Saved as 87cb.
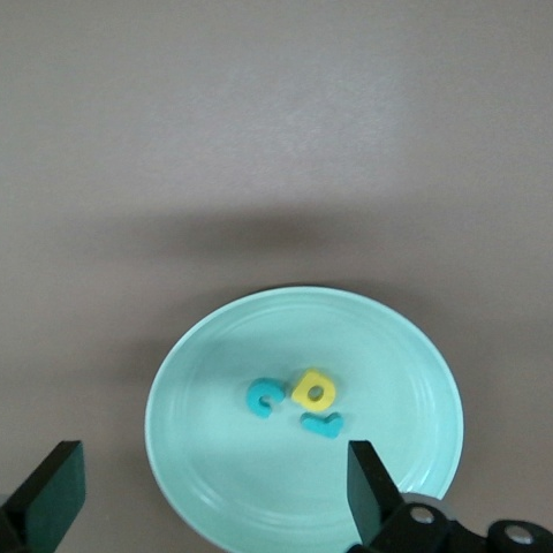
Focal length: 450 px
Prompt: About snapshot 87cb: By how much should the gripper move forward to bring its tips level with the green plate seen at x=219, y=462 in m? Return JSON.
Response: {"value_m": 0.137}

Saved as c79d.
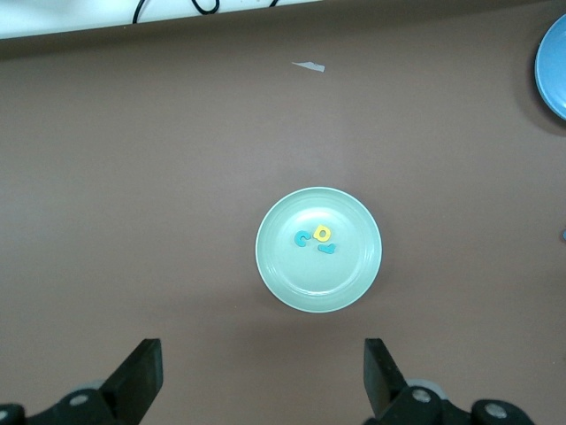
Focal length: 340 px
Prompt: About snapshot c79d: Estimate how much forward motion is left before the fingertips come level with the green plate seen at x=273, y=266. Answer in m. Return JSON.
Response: {"value_m": 0.385}

